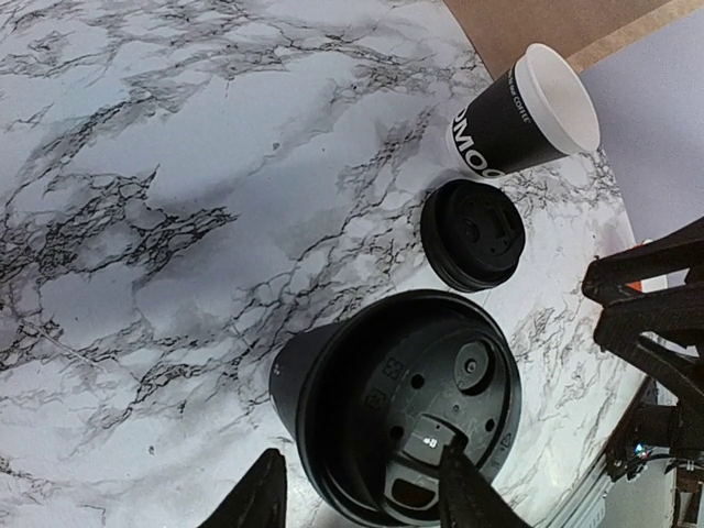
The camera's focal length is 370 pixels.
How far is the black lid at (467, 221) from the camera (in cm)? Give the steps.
Actual size ~ 8.6 cm
Opposite edges: (454, 180), (490, 288)
Apparent size = sqrt((490 - 454)**2 + (288 - 180)**2) = 114 px
Depth = focal length * actual size / apparent size = 370 * 8.6 / 114 = 27.9 cm
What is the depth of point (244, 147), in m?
0.220
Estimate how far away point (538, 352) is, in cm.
31.9
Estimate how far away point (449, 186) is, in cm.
27.4
